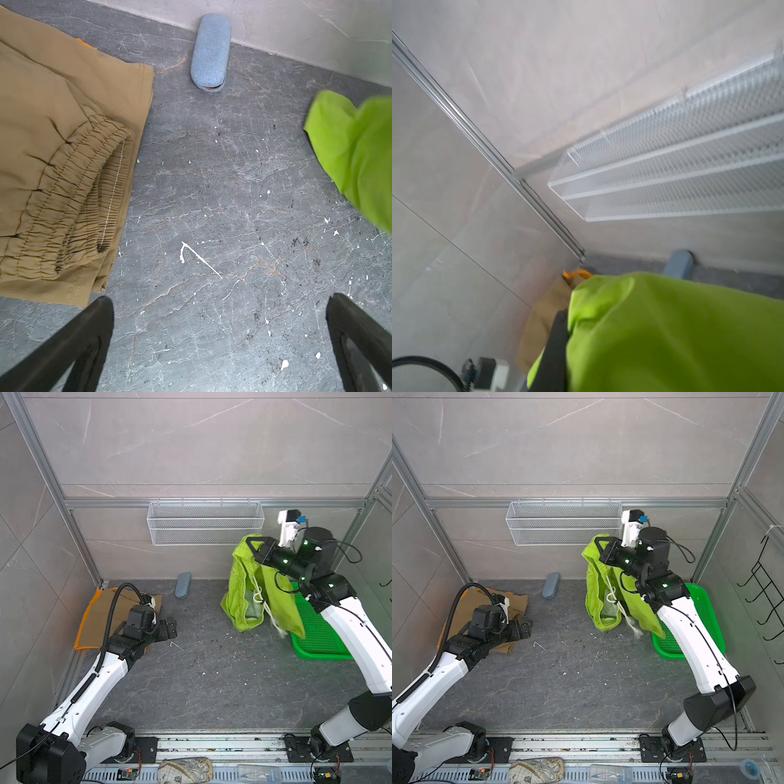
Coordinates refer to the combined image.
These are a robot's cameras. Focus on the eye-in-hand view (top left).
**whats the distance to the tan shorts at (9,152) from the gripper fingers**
228 millimeters in a straight line.

